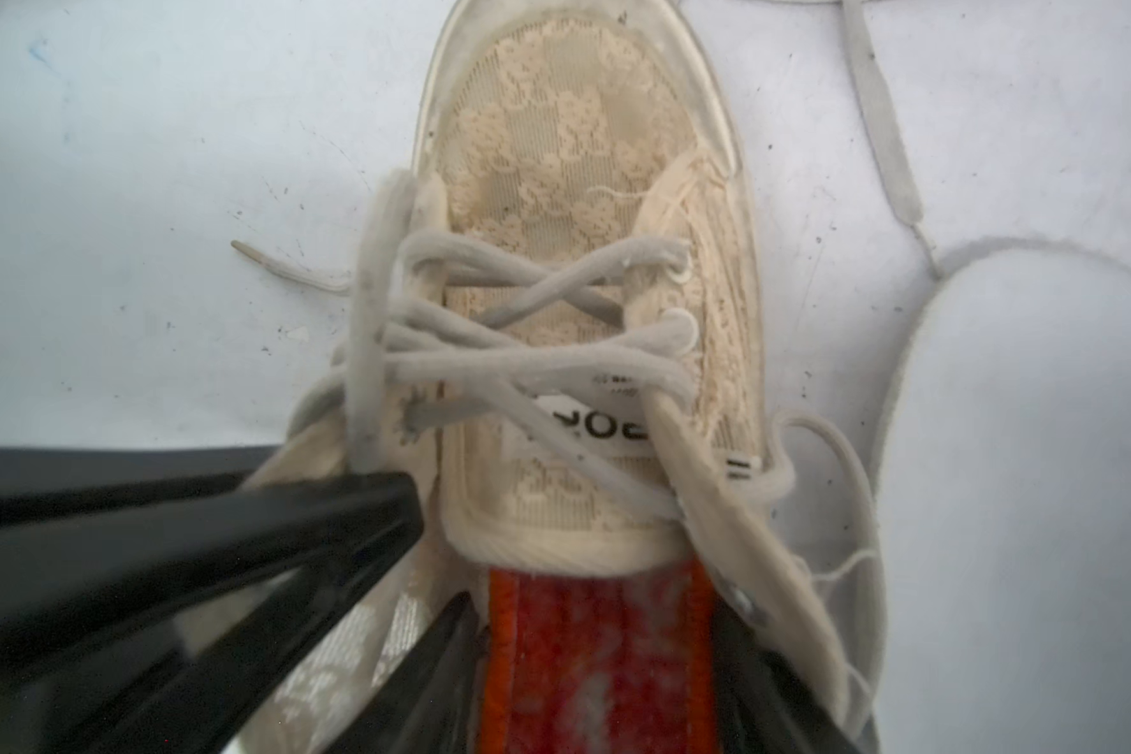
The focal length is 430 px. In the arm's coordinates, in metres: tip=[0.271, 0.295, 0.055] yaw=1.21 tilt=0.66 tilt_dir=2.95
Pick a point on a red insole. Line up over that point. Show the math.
Red insole: at (596, 666)
Where the gripper would land: (598, 615)
Error right in the image: about -0.001 m
Error up in the image: about -0.010 m
Image right, in the arm's axes = (cos(yaw), sin(yaw)) = (cos(1.21), sin(1.21)) = (0.353, 0.936)
Image up, in the arm's axes = (-sin(yaw), cos(yaw)) = (-0.936, 0.353)
Move = error right * image right + error up * image up = -0.001 * (0.353, 0.936) + (-0.010) * (-0.936, 0.353) = (0.009, -0.004) m
Goal = tip + move = (0.271, 0.295) + (0.009, -0.004) = (0.280, 0.291) m
Distance to move = sqrt(0.009^2 + (-0.004)^2) = 0.010 m
Lined up to begin with (within 0.02 m)? 0.010 < 0.02, so yes
